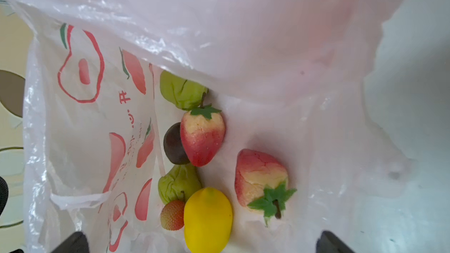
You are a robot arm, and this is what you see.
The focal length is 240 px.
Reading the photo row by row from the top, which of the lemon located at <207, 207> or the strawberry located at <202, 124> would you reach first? The strawberry
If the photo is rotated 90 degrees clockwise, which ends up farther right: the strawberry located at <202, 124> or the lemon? The strawberry
